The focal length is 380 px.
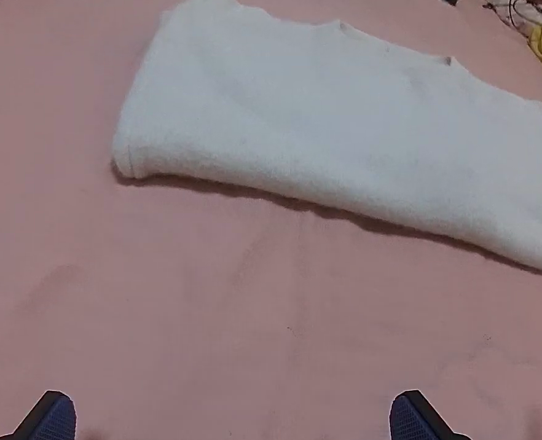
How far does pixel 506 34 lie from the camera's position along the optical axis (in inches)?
30.00

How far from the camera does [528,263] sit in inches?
10.15

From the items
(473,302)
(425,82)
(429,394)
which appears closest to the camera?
(429,394)

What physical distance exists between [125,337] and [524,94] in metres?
0.658

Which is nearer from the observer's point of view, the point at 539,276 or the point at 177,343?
the point at 177,343

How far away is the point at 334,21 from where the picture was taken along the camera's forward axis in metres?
0.410

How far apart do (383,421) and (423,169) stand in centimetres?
18.0

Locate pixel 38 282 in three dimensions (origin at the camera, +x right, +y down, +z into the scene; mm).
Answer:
(-122, 29, 170)

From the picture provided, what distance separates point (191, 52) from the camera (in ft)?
0.890

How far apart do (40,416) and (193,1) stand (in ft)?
1.201

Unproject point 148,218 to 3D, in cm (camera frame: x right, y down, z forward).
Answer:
(-7.1, -0.2, 21.2)

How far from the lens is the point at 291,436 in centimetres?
15.5

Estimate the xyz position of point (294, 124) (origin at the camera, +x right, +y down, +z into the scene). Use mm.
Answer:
(18, -70, 268)

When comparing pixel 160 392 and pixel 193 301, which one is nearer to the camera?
pixel 160 392

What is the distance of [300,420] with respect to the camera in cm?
16.0

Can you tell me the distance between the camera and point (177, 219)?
0.216m

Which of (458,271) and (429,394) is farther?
(458,271)

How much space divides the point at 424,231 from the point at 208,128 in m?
0.160

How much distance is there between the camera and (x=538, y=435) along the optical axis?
17.5 centimetres

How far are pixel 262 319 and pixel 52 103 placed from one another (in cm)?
23.6

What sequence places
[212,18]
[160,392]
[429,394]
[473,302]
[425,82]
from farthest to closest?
[425,82] → [212,18] → [473,302] → [429,394] → [160,392]

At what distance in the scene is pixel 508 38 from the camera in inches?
28.91

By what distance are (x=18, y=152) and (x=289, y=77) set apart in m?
0.219
